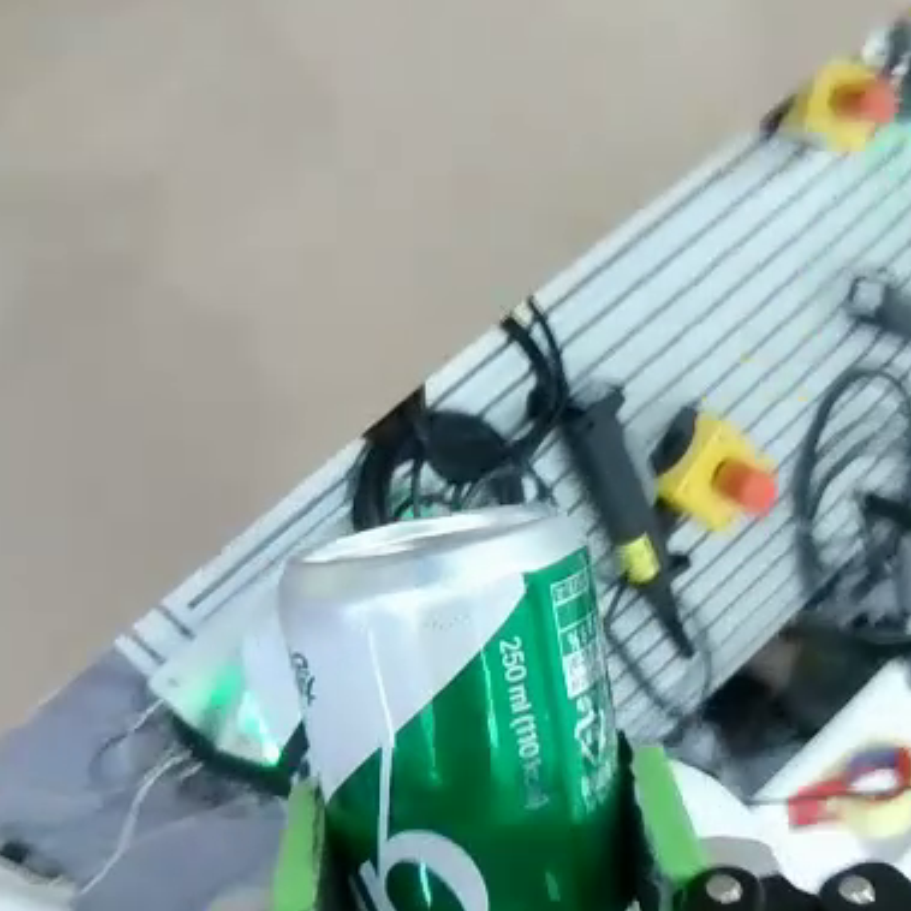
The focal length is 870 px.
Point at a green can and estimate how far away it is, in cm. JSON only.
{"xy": [443, 635], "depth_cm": 10.9}
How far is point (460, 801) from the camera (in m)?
0.110
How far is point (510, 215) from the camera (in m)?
0.462
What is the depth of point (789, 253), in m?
0.717
